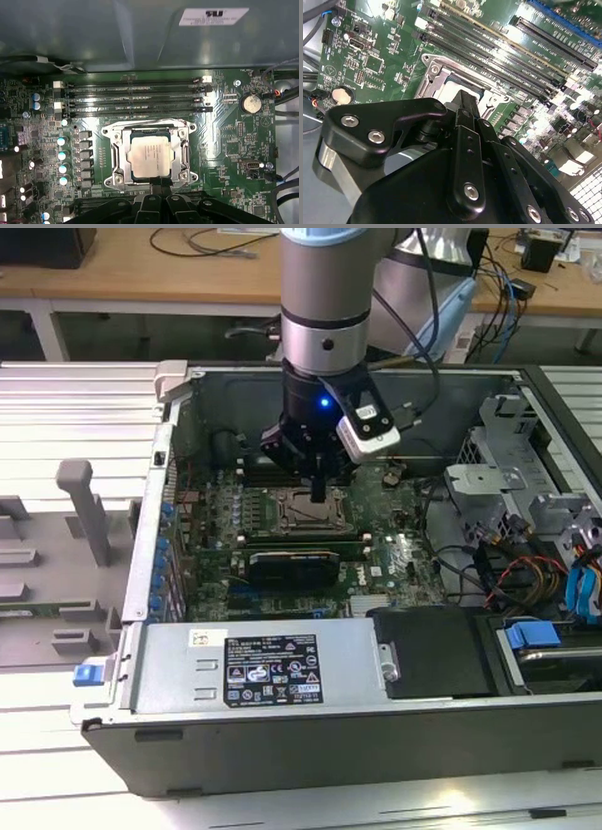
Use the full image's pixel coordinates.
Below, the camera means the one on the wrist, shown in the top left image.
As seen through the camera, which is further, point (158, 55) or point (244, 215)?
point (158, 55)

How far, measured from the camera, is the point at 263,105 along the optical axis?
20.9 cm

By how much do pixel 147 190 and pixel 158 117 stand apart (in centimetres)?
8.1

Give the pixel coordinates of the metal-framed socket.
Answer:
(149, 154)

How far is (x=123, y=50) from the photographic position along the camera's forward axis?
146mm

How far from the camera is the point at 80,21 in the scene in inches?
3.80

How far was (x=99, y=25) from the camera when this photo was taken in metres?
0.102

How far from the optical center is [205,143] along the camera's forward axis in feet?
0.677

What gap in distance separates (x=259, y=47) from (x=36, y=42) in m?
0.163

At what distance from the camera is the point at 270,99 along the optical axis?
20.7cm

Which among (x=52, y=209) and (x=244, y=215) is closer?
(x=244, y=215)

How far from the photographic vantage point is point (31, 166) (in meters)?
0.186

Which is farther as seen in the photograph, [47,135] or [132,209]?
[47,135]

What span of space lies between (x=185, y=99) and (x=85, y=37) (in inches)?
4.75

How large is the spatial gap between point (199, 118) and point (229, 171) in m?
0.070

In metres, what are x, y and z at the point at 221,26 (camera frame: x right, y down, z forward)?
(0.041, -0.050, 0.103)

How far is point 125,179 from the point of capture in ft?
0.645

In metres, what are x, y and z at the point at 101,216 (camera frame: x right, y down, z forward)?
(-0.024, 0.052, 0.094)
